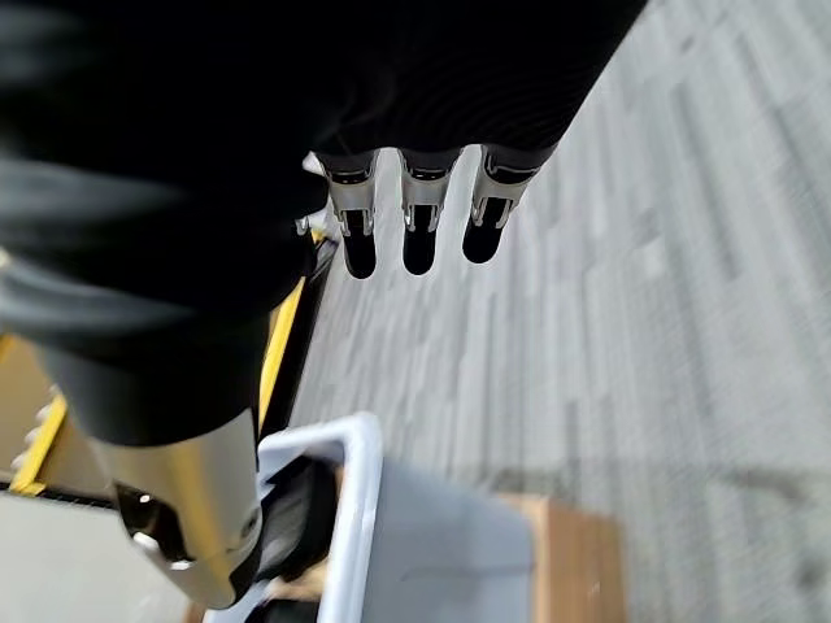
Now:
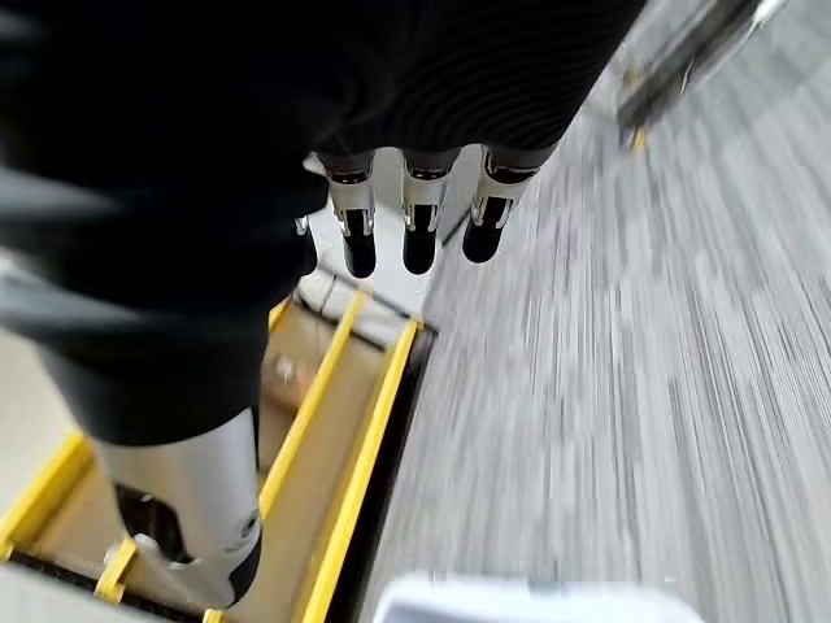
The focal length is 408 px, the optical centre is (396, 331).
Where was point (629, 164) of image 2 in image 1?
hidden
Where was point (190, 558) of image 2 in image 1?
on the gripper
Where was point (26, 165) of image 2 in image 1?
on the gripper
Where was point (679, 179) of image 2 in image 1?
hidden
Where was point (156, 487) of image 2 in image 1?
on the gripper
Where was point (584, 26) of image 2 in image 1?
on the gripper
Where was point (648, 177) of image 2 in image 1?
hidden
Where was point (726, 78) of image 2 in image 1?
out of view
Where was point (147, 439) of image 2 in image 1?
on the gripper
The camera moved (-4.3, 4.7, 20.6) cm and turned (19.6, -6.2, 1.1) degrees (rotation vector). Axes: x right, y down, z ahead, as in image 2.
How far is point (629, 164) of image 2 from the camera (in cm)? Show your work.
Match in image 1: hidden, so can't triangulate
Depth: about 120.6 cm
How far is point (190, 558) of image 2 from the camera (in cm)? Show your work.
Match in image 1: it moves with the camera, so can't triangulate
Depth: about 8.1 cm
